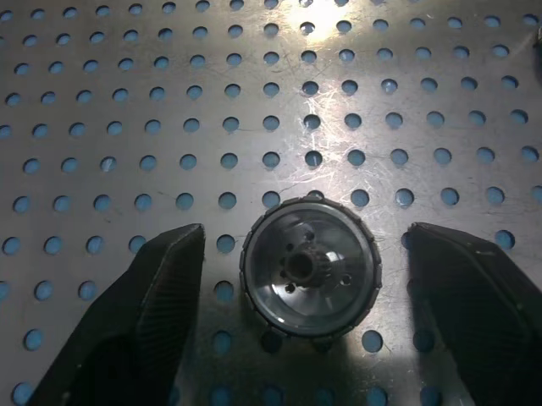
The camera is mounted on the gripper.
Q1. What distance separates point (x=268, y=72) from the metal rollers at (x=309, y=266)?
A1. Estimated: 8.3cm.

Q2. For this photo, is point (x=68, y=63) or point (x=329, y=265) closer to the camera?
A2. Point (x=329, y=265) is closer to the camera.

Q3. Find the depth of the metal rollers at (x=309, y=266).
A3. The depth is 8.7cm.

